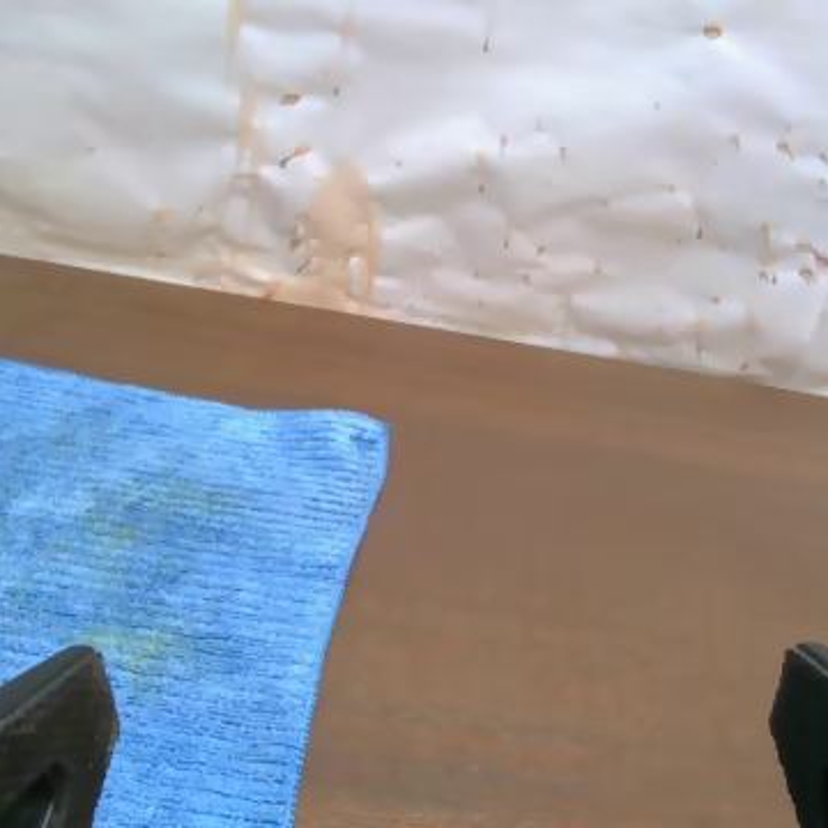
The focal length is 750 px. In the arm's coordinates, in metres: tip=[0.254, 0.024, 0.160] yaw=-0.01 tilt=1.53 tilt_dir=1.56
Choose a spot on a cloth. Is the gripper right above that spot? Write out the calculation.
Cloth: at (19, 509)
Spot straight below the gripper: below the image
Offset right in the image ≈ -0.187 m
Offset up in the image ≈ 0.212 m
Image right, in the arm's axes = (cos(yaw), sin(yaw)) = (cos(-0.01), sin(-0.01)) = (1.000, -0.010)
Image up, in the arm's axes = (-sin(yaw), cos(yaw)) = (0.010, 1.000)
Move = offset right × image right + offset up × image up = -0.187 × (1.000, -0.010) + 0.212 × (0.010, 1.000) = (-0.185, 0.214) m
New position = tip + move = (0.254, 0.024) + (-0.185, 0.214) = (0.069, 0.238) m
Length of the move = √((-0.185)² + 0.214²) = 0.283 m
Lined up (within 0.02 m)? 0.283 ≥ 0.02, so no
